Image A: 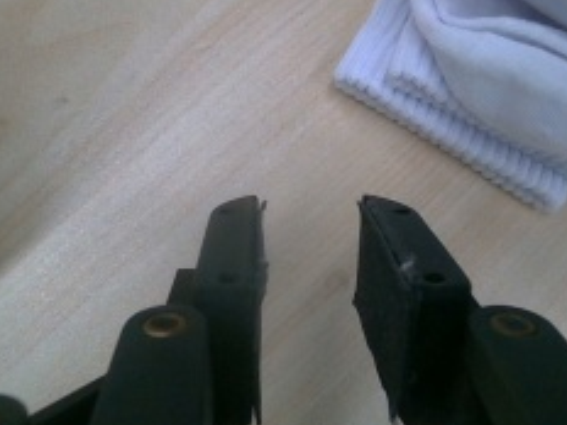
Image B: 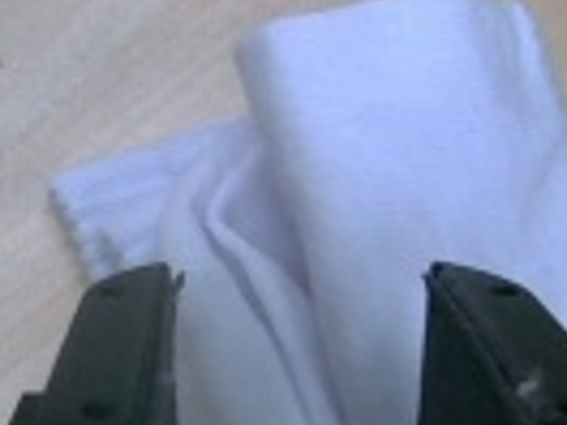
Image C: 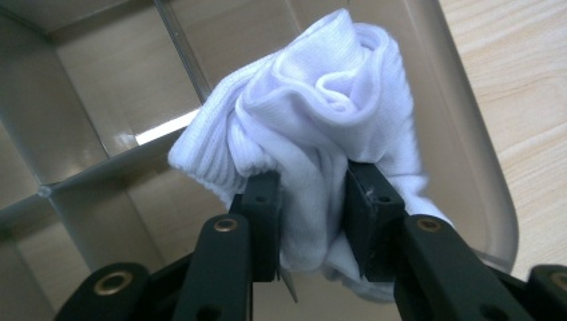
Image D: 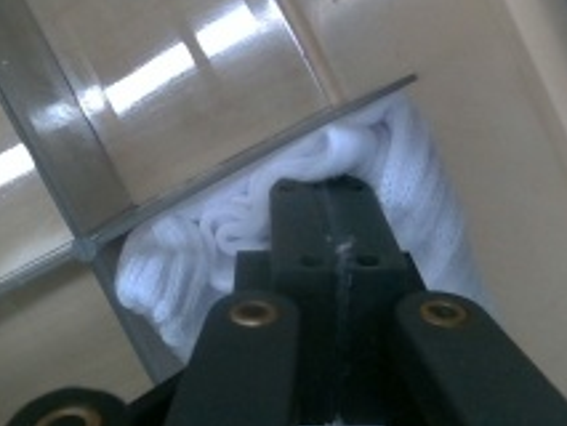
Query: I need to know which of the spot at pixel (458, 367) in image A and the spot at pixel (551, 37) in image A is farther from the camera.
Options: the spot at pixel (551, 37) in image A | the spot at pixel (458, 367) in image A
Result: the spot at pixel (551, 37) in image A
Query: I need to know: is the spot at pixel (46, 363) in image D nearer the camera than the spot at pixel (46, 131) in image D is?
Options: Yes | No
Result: No
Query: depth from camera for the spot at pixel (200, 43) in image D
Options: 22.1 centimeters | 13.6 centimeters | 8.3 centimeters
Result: 13.6 centimeters
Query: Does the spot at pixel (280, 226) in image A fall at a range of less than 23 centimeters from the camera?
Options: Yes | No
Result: Yes
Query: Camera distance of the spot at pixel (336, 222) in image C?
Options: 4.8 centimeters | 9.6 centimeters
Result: 9.6 centimeters
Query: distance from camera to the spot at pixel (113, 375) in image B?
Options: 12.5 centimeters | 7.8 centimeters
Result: 7.8 centimeters
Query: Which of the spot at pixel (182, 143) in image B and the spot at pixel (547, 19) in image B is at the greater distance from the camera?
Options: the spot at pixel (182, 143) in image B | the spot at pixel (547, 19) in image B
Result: the spot at pixel (547, 19) in image B
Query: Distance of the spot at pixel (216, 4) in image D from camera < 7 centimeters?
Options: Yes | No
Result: No
